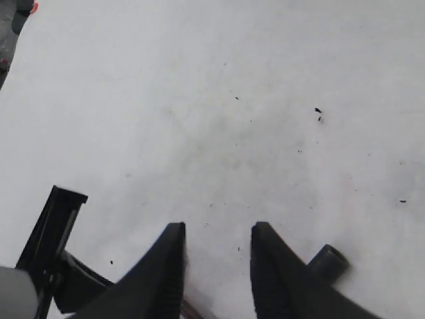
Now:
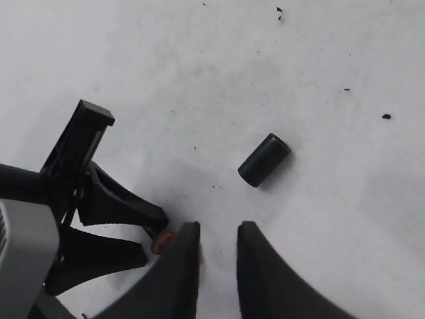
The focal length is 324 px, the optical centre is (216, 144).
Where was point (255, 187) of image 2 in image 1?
hidden
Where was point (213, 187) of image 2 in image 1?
hidden
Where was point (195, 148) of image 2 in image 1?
[239, 249]
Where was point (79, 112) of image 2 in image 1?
moved
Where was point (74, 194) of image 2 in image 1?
moved
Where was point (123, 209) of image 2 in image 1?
moved
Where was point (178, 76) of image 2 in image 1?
[215, 168]
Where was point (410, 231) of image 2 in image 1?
out of view
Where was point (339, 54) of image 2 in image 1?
[390, 161]
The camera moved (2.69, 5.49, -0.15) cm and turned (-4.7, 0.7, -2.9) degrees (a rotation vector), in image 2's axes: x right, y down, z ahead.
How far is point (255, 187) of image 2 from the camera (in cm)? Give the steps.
Match in image 1: hidden, so can't triangulate
Depth by eye ~ 20.8 cm
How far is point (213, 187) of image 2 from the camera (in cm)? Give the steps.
Match in image 1: hidden, so can't triangulate
Depth by eye ~ 23.5 cm
